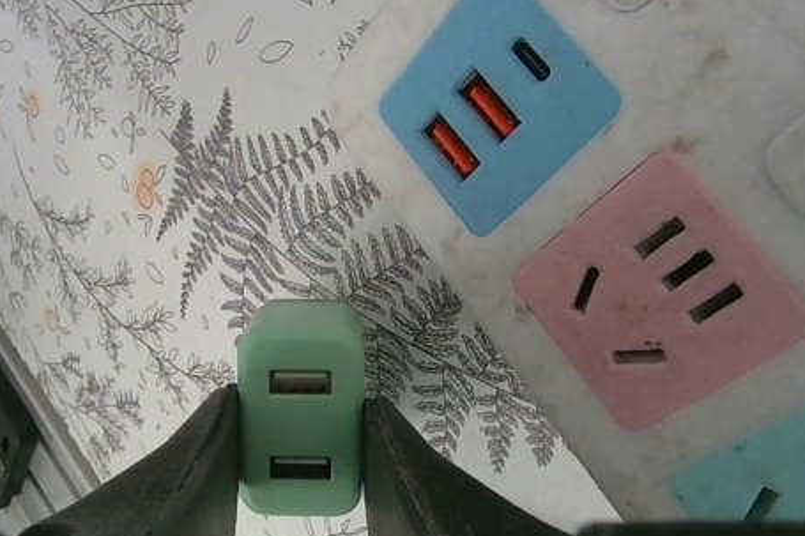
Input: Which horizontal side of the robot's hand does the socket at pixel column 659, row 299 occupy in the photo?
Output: right
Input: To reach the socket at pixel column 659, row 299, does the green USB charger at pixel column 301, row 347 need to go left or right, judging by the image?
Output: right
